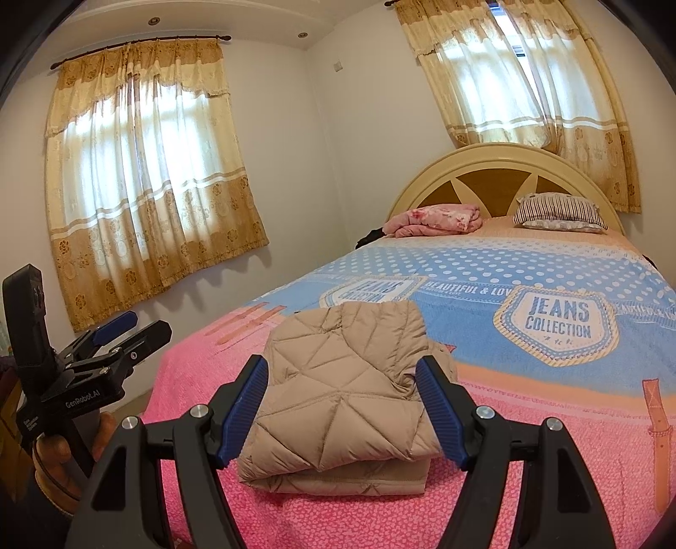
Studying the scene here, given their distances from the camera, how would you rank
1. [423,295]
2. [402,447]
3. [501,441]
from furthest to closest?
[423,295], [402,447], [501,441]

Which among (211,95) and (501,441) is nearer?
(501,441)

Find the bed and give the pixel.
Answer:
(500, 517)

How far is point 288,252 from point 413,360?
189.8 cm

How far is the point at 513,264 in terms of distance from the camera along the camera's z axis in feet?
2.58

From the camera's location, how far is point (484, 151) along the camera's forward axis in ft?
4.62

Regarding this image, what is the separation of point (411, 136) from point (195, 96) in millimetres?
1706

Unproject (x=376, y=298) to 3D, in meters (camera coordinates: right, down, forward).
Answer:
(0.107, 0.024, 0.786)

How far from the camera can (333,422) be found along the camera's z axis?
0.777ft

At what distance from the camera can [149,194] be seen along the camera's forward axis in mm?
1165

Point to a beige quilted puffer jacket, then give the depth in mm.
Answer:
(342, 397), 259 mm

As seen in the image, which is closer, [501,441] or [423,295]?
[501,441]

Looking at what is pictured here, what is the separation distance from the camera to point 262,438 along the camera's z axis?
25.0 centimetres

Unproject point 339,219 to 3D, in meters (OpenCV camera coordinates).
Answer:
(-0.020, -0.699, 2.488)

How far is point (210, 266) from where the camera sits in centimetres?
157.0

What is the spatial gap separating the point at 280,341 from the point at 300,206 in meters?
1.92

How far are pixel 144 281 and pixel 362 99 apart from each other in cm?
224.4

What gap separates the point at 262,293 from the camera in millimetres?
1947

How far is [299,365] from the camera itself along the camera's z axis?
36.4 cm
